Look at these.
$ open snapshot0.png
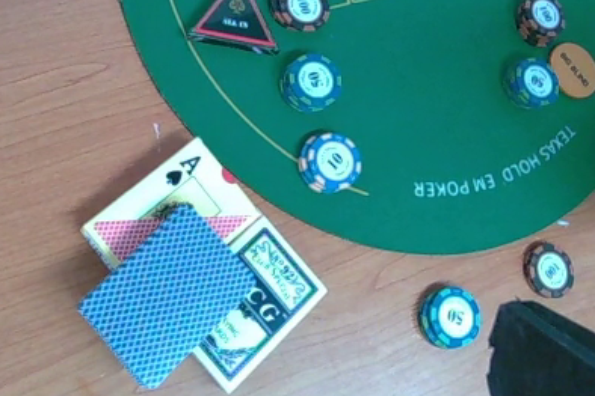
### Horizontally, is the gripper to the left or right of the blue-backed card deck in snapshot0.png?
Right

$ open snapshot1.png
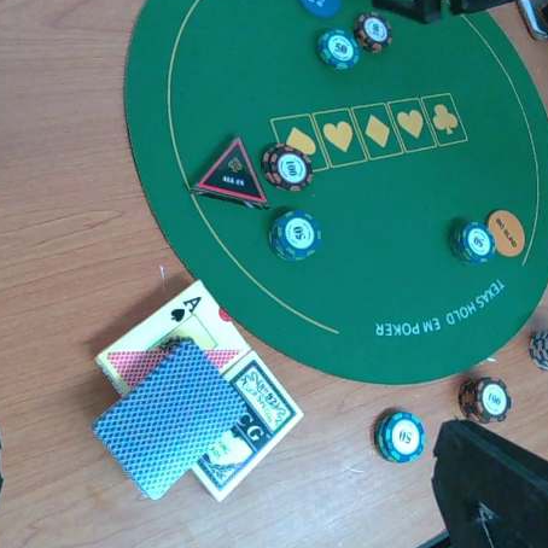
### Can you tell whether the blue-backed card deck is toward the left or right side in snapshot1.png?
Left

